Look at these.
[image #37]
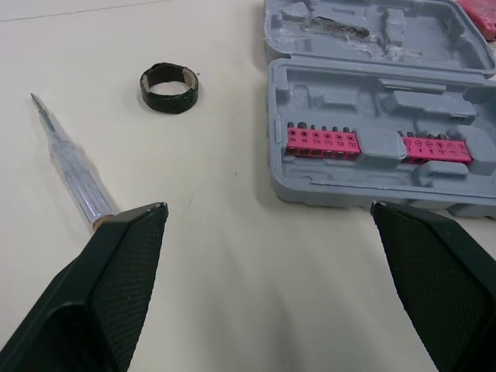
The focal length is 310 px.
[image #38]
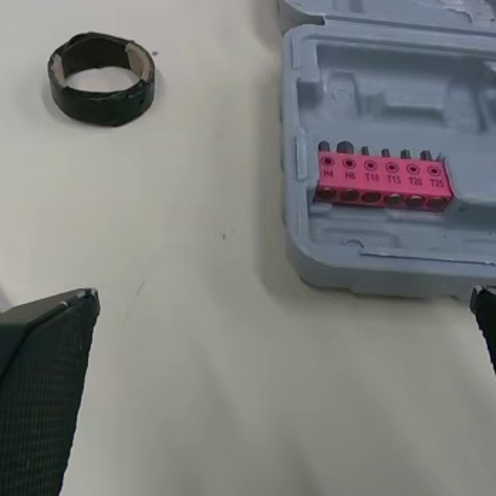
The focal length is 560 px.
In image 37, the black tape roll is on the left.
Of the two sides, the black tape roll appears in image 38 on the left.
